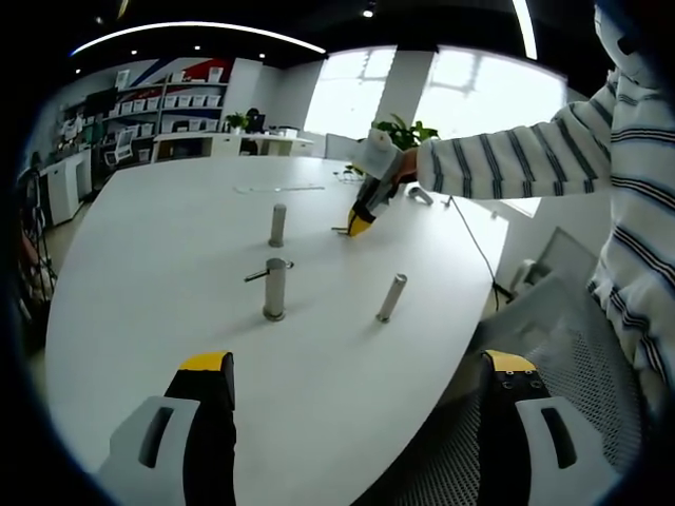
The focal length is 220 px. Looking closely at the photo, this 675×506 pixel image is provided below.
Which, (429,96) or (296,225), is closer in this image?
(296,225)

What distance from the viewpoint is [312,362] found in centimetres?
18.9

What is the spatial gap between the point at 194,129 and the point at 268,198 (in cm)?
482.4

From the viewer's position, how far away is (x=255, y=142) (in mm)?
3405

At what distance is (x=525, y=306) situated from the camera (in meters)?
0.236

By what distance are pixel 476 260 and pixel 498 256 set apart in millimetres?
178

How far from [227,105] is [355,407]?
5473 millimetres

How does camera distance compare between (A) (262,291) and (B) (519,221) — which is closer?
(A) (262,291)

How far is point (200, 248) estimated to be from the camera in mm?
278

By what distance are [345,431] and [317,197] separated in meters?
0.563

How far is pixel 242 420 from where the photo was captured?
0.121 m

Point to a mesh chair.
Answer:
(548, 328)

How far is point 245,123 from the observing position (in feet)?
8.337

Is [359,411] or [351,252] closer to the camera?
[359,411]

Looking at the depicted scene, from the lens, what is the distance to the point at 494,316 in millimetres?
289

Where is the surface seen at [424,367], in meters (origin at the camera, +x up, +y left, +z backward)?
(-0.117, -0.077, -0.211)

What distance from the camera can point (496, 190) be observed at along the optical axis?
0.288 m

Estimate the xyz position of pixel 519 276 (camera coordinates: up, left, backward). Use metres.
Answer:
(-0.117, -1.056, -1.132)
